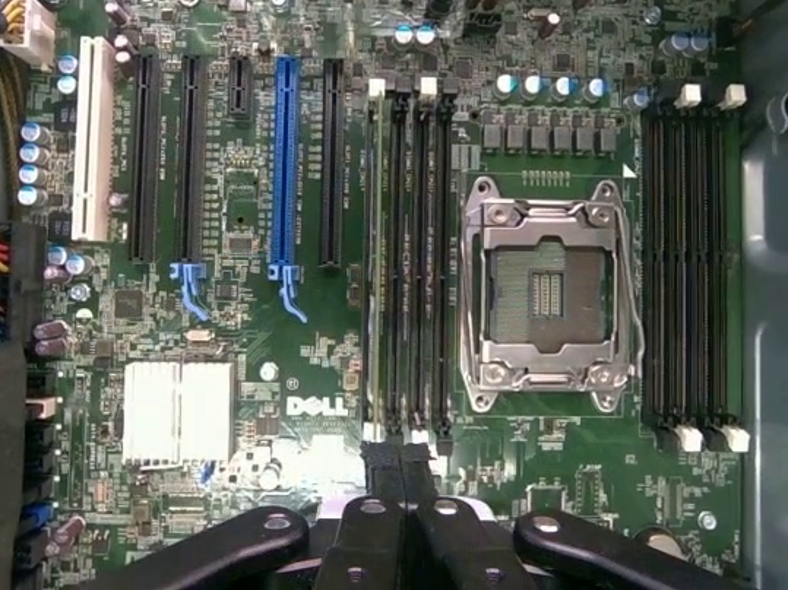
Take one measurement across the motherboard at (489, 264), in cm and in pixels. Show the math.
Real size: about 30.1 cm
Opposite edges: (47, 277), (736, 258)
Size in the image = sqrt((736 - 47)^2 + (277 - 258)^2) = 689 px
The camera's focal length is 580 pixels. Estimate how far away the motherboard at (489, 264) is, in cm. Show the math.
Depth = focal length * real size / size in the image = 580 * 30.1 / 689 = 25.3 cm
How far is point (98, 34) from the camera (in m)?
0.255
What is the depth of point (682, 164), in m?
0.258
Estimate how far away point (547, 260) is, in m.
0.254
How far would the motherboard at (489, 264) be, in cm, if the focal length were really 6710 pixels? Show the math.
Depth = focal length * real size / size in the image = 6710 * 30.1 / 689 = 293.1 cm
